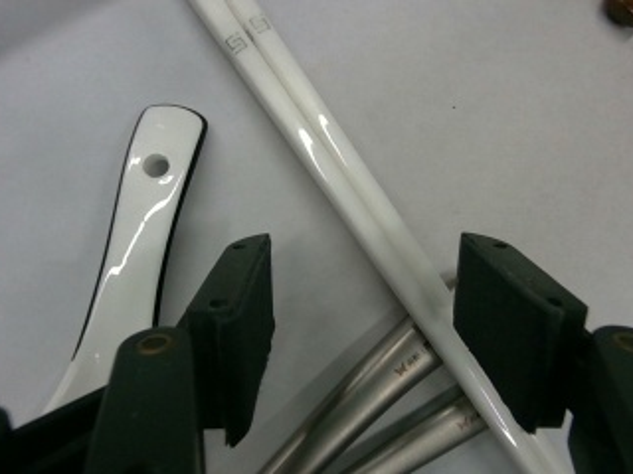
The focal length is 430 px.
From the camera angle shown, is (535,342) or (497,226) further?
(497,226)

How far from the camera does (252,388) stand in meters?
0.073

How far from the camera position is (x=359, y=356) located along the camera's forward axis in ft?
0.401

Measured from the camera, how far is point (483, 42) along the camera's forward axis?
0.444ft

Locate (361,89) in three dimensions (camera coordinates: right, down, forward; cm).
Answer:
(1.3, -4.4, 12.8)

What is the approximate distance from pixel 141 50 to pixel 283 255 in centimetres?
6.9

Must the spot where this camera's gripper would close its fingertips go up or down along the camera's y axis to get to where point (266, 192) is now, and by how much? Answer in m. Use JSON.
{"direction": "up", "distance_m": 0.020}

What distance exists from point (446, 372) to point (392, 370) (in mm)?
18

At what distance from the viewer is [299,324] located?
12.0cm

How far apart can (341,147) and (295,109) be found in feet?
0.054

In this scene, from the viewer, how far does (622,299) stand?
0.135 metres

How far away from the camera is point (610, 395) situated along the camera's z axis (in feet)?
0.180

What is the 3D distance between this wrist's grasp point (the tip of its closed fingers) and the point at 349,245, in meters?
0.013

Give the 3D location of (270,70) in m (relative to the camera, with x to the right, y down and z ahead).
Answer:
(-0.013, -0.047, 0.121)

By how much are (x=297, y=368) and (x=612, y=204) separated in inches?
4.51

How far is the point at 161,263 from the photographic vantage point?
0.105 metres

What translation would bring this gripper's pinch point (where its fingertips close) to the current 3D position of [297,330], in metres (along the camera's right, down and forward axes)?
(-0.018, 0.019, 0.007)

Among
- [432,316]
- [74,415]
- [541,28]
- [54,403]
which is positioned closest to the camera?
[74,415]

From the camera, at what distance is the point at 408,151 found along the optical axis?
0.423 feet

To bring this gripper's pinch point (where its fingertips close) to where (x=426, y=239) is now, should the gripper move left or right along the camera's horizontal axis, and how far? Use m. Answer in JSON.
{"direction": "right", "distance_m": 0.020}

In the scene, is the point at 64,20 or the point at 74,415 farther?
the point at 64,20

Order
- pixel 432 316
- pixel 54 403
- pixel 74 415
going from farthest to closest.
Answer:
pixel 432 316
pixel 54 403
pixel 74 415

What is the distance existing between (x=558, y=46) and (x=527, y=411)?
0.408 ft

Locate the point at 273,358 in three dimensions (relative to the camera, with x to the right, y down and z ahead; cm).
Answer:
(-1.2, 3.4, 11.9)

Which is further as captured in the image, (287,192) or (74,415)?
(287,192)

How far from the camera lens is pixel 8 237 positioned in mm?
112
